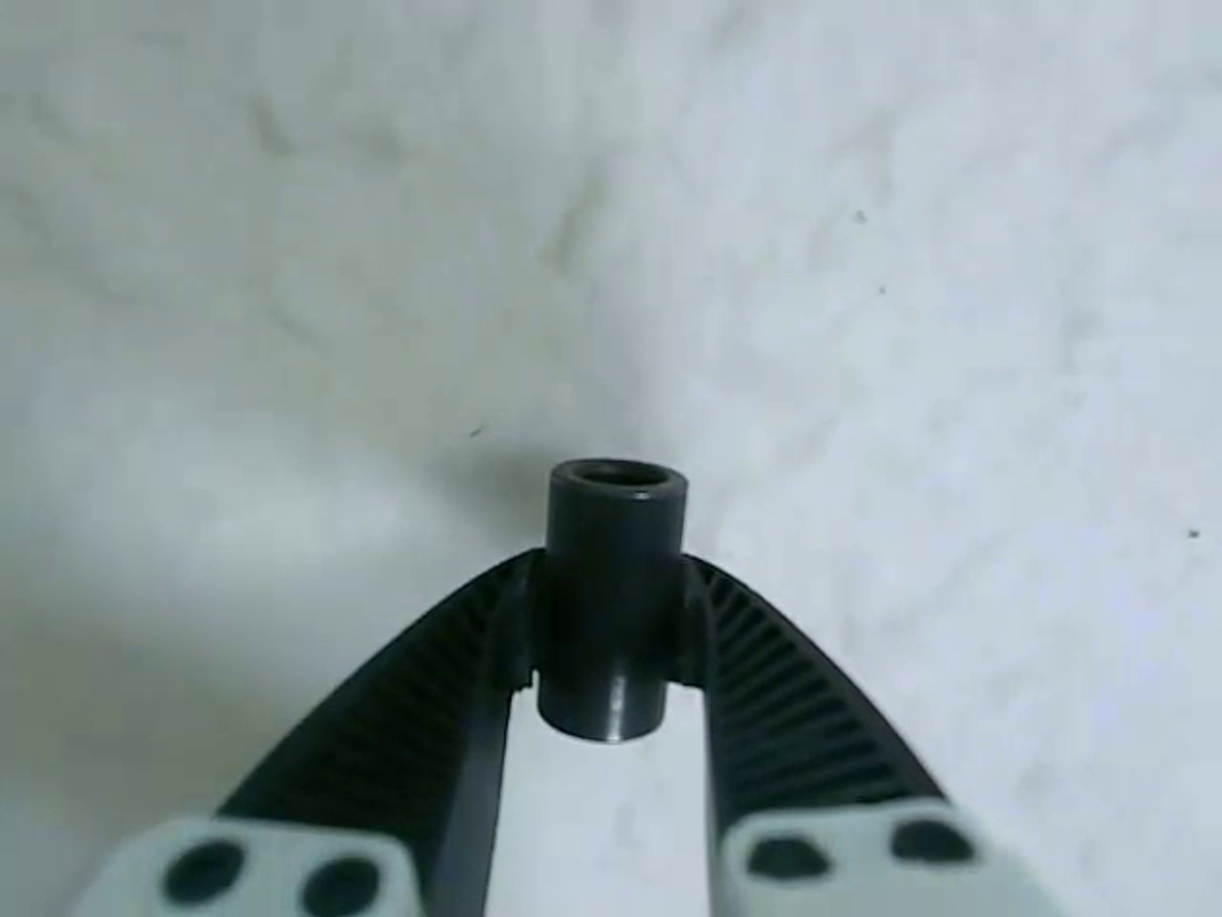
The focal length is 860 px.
the black sleeve at column 611, row 505 width:
2.0cm.
approx. length of the black sleeve at column 611, row 505:
4.0cm.
